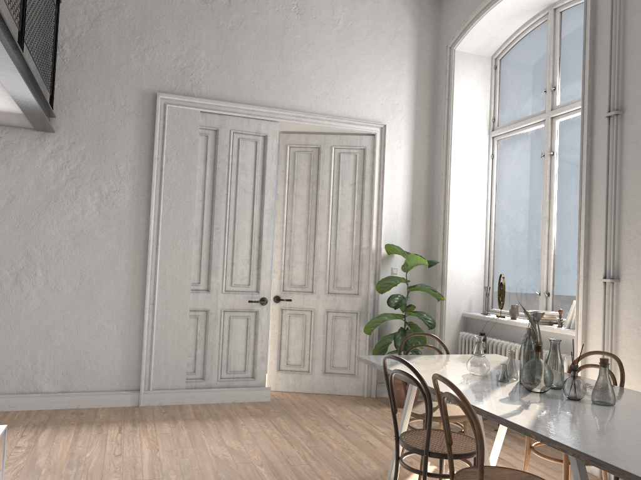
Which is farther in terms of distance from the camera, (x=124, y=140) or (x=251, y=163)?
(x=251, y=163)

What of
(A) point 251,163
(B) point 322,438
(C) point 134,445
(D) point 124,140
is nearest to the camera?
(C) point 134,445

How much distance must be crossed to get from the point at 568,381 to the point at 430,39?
4651 millimetres

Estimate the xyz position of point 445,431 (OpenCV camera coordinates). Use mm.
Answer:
(575, 862, 2558)

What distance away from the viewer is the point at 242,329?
5512 millimetres

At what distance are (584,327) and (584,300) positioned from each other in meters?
0.19

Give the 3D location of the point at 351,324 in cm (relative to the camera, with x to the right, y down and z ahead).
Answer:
(33, 86, 595)

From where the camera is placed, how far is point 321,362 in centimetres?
593

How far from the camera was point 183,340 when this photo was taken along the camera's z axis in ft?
17.3

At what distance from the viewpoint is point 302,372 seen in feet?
19.5

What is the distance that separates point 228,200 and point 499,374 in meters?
3.28

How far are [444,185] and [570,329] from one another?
2.05 meters

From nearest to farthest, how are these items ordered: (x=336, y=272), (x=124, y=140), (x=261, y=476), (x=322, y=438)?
(x=261, y=476), (x=322, y=438), (x=124, y=140), (x=336, y=272)

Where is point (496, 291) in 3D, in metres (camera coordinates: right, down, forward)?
(1.85, 0.49, 5.84)

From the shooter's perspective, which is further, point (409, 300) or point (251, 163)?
point (409, 300)

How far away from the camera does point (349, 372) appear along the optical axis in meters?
5.93

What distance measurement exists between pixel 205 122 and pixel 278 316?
2.16m

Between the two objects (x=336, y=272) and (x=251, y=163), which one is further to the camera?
(x=336, y=272)

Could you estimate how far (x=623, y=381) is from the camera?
319cm

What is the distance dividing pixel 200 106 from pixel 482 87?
301 centimetres

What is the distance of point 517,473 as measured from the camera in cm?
256

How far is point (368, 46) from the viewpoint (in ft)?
19.6

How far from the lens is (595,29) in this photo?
4.09m
